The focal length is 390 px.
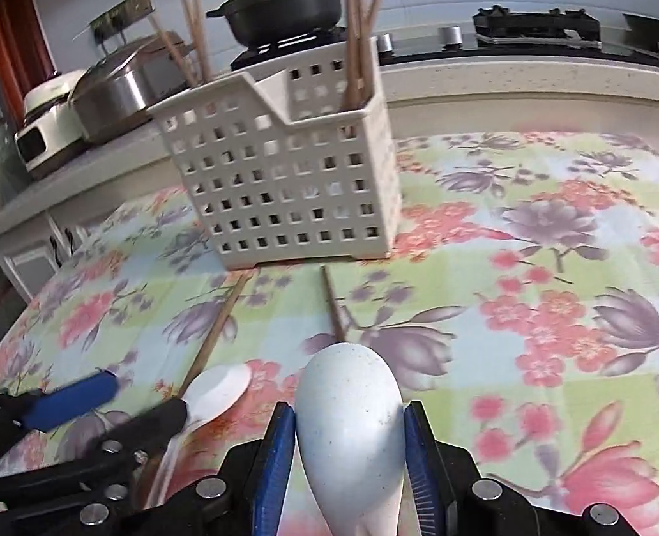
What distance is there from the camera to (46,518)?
0.249 feet

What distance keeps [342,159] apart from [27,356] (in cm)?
37.3

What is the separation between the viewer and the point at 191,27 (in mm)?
286

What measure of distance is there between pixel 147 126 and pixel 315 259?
0.626m

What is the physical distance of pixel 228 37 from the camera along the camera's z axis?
970 mm

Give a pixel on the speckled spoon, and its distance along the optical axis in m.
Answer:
(354,440), 0.105 m

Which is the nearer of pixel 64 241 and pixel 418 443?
pixel 418 443

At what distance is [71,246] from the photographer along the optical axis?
73.5 cm

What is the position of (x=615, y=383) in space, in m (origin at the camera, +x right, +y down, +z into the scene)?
(0.142, 0.053, 0.152)

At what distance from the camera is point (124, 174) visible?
60.1 centimetres

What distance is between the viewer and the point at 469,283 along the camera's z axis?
238 millimetres

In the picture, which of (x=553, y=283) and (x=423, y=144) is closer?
(x=553, y=283)

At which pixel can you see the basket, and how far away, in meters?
(281, 177), 0.258 meters

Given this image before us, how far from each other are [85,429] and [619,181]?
1.639 feet

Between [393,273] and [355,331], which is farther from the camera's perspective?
[393,273]

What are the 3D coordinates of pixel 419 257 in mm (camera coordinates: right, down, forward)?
(64, -8, 274)

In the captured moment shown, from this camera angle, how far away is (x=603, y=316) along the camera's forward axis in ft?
0.614

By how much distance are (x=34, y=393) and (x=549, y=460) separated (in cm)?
24.8

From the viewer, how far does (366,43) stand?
0.808ft
